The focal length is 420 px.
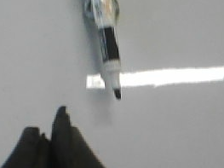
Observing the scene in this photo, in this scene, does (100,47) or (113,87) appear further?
(100,47)

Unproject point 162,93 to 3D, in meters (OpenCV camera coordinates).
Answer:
(0.043, 0.008, 0.370)

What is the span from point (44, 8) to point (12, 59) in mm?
54

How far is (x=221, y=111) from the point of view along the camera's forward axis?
37.4 centimetres

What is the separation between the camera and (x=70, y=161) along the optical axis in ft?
0.32

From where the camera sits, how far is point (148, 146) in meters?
0.36

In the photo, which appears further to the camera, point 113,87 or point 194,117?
point 194,117

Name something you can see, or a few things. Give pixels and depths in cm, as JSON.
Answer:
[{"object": "marker", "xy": [104, 12], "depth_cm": 34.8}]

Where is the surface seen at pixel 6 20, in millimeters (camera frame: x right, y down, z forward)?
(-94, -56, 362)

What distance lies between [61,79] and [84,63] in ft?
0.08

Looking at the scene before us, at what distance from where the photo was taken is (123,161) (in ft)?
1.19

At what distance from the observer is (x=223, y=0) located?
383mm

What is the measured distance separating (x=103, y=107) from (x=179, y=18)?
104mm

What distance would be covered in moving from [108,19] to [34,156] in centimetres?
25.5

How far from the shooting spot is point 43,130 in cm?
35.7

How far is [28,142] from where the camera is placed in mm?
111

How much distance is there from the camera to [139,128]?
366 mm
